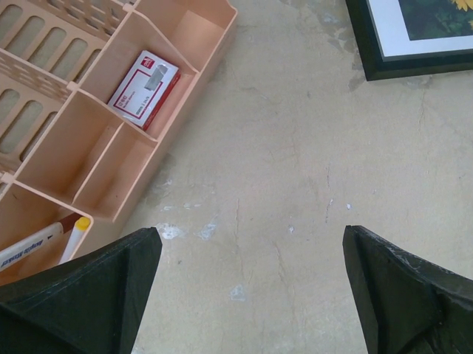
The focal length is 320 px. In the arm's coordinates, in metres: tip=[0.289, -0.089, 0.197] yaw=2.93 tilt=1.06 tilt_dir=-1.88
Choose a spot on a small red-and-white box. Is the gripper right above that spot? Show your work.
Small red-and-white box: at (151, 77)
Where the gripper would land: (229, 243)
Offset right in the picture ≈ -0.081 m
Offset up in the picture ≈ 0.151 m
Picture right, in the arm's axes = (cos(yaw), sin(yaw)) = (cos(2.93), sin(2.93)) = (-0.978, 0.210)
Picture up, in the arm's axes = (-sin(yaw), cos(yaw)) = (-0.210, -0.978)
Move = offset right · picture right + offset up · picture up = -0.081 · (-0.978, 0.210) + 0.151 · (-0.210, -0.978) = (0.048, -0.165) m
Goal = tip + move = (0.289, -0.089) + (0.048, -0.165) = (0.337, -0.254) m
Length of the move = √(0.048² + (-0.165)²) = 0.172 m
Lined up (within 0.02 m)? 0.172 ≥ 0.02, so no
